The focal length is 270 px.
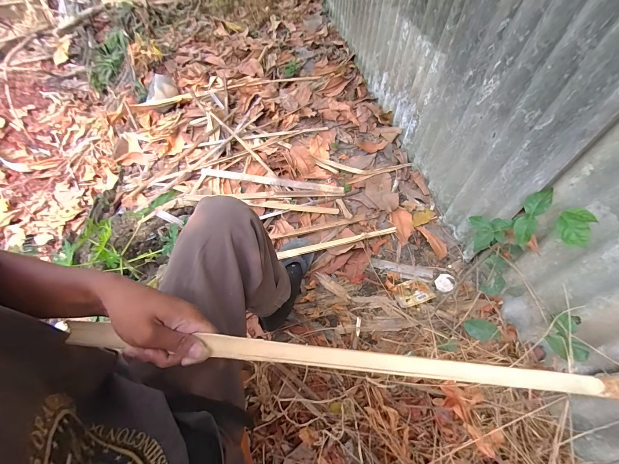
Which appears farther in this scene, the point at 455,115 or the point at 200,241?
the point at 455,115

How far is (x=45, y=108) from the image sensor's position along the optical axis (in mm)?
1889

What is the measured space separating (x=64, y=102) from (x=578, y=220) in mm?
2735

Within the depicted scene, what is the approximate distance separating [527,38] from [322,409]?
37.13 inches

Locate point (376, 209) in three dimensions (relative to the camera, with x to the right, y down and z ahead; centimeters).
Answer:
(24.5, -8.2, 99.8)

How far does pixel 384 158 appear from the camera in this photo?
1.169 meters

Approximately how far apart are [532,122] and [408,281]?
1.606 feet

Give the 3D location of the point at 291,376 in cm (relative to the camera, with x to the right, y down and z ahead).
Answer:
(-4.5, 35.7, 67.4)

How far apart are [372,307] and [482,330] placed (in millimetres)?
278

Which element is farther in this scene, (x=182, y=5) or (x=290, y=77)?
(x=182, y=5)

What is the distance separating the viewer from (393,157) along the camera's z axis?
46.12 inches

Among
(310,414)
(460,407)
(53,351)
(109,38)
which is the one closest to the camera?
(53,351)

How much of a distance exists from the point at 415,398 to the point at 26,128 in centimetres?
266.5

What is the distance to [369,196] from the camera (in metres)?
1.022

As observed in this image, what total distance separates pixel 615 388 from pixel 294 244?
28.77 inches

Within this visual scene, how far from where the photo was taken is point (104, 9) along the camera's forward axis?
75.64 inches

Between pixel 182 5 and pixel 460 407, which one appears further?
pixel 182 5

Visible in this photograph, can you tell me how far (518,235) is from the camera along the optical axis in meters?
0.587

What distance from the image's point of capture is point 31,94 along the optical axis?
1926mm

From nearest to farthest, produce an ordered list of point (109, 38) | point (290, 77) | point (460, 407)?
point (460, 407), point (290, 77), point (109, 38)

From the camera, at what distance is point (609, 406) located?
524mm

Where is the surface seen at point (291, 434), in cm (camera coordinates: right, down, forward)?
(-4.2, 47.6, 64.1)

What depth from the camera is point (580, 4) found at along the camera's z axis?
0.479 metres
